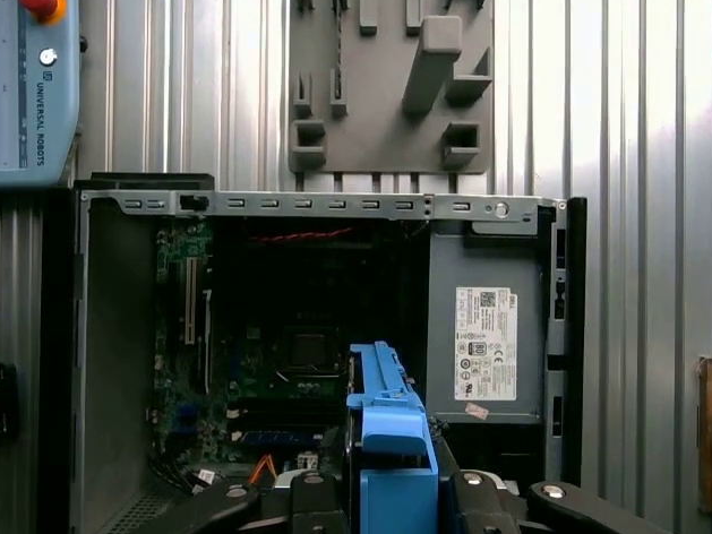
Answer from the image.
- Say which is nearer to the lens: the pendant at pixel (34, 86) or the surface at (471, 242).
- The surface at (471, 242)
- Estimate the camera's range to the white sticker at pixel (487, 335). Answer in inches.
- Roughly 12.0 in
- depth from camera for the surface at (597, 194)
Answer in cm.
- Roughly 46.2 cm
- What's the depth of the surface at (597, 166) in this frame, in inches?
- Roughly 18.2 in
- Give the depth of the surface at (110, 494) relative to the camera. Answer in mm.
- Roughly 370 mm
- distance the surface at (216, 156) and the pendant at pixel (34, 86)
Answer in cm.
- Roughly 17.9 cm
